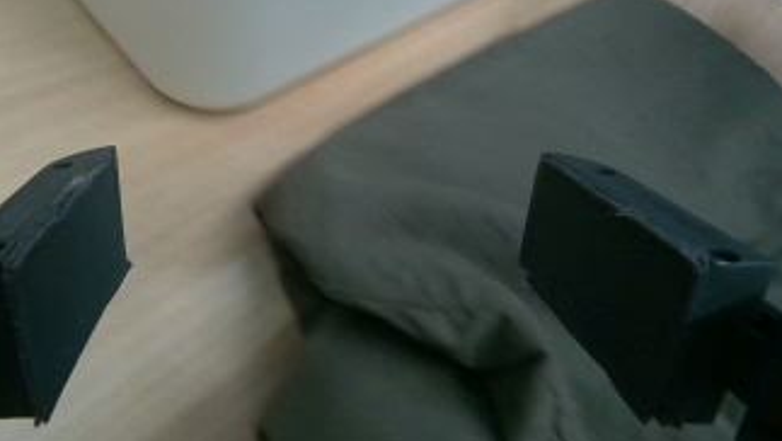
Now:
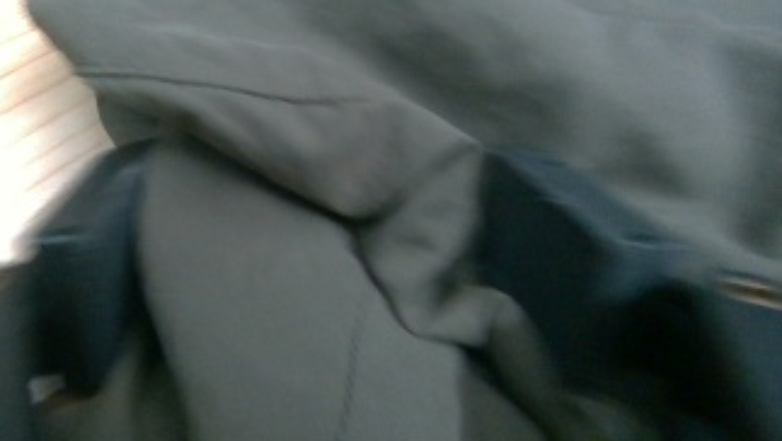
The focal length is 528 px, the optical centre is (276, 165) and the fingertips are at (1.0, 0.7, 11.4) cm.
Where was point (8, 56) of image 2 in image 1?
[194, 233]
